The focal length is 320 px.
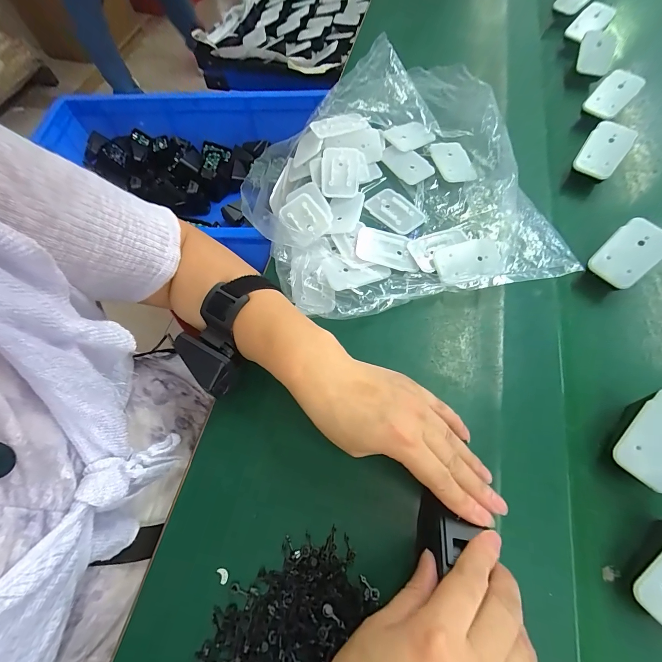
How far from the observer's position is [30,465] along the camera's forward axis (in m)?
0.165

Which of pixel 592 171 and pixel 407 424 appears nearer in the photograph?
pixel 407 424

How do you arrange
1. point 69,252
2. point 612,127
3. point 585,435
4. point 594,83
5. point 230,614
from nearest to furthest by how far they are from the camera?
point 69,252
point 230,614
point 585,435
point 612,127
point 594,83

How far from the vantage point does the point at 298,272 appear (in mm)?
327

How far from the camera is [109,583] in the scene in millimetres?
245

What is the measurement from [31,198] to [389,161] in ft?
1.137

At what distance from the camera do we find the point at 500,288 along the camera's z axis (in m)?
0.306

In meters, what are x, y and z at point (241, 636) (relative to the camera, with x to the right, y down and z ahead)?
(-0.061, 0.208, 0.219)

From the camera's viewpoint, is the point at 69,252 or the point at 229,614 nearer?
the point at 69,252

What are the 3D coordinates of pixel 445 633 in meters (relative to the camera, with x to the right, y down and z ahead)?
(0.053, 0.141, 0.150)

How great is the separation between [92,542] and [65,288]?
0.526 feet

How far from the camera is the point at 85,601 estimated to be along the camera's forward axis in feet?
0.771

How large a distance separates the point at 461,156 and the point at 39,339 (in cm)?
43.4

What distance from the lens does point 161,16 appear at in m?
1.373

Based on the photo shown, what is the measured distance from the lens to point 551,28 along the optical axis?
0.512 meters

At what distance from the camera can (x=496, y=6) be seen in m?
0.504

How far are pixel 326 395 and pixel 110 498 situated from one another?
0.474ft

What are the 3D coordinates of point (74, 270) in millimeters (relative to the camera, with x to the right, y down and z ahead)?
(-168, -40, 210)

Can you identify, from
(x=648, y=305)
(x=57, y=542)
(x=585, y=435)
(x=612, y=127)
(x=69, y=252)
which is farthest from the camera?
(x=612, y=127)

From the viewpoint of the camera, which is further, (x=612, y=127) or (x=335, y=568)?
(x=612, y=127)

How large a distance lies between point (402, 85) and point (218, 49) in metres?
0.643

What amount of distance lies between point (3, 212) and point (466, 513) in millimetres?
323

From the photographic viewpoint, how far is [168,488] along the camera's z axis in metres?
0.287
